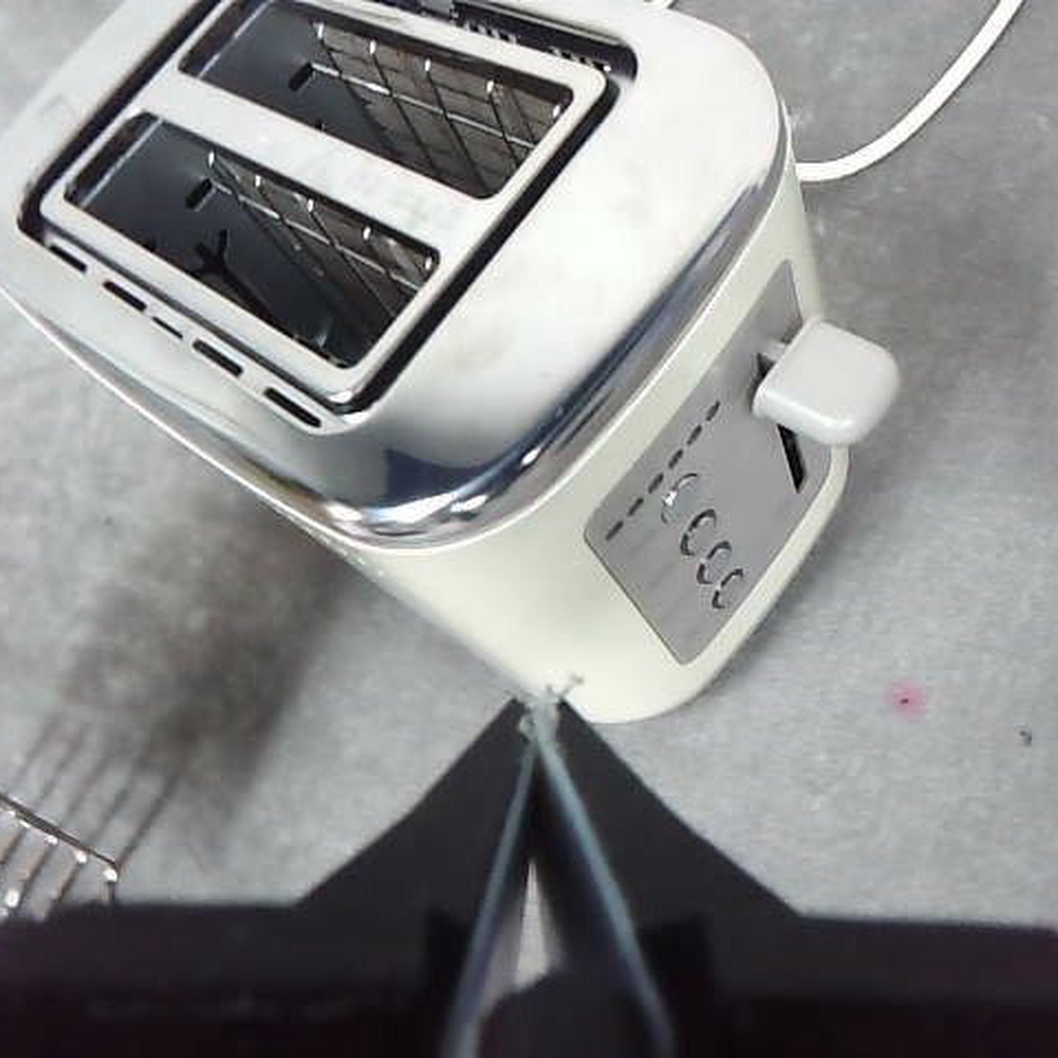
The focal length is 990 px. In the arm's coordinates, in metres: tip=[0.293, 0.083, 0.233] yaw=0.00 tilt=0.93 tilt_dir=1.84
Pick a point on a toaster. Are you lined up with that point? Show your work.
Toaster: pixel (430, 309)
Going straight down, the gripper lands at: (780, 936)
Error right in the image ~ -0.042 m
Error up in the image ~ 0.111 m
Image right, in the arm's axes = (cos(yaw), sin(yaw)) = (cos(0.00), sin(0.00)) = (1.000, 0.000)
Image up, in the arm's axes = (-sin(yaw), cos(yaw)) = (0.000, 1.000)
Move = error right * image right + error up * image up = -0.042 * (1.000, 0.000) + 0.111 * (0.000, 1.000) = (-0.042, 0.111) m
Target = tip + move = (0.293, 0.083) + (-0.042, 0.111) = (0.251, 0.194) m
Length of the move = sqrt((-0.042)**2 + 0.111**2) = 0.119 m
Lined up (within 0.02 m)? 0.119 >= 0.02, so no
